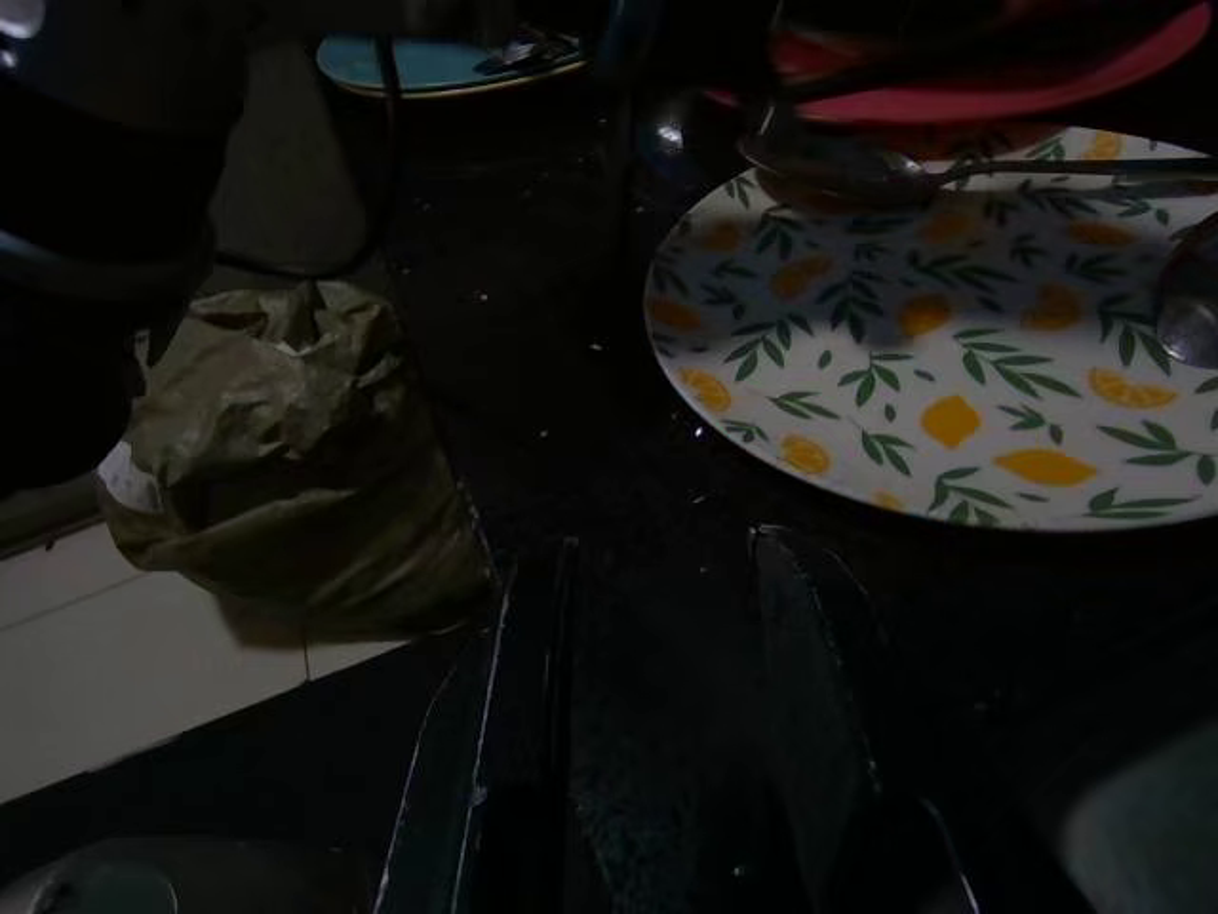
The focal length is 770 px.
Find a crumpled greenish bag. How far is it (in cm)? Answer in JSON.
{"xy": [286, 457], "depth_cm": 80.6}
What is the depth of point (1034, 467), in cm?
18.4
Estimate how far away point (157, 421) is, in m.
0.81
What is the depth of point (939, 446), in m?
0.19
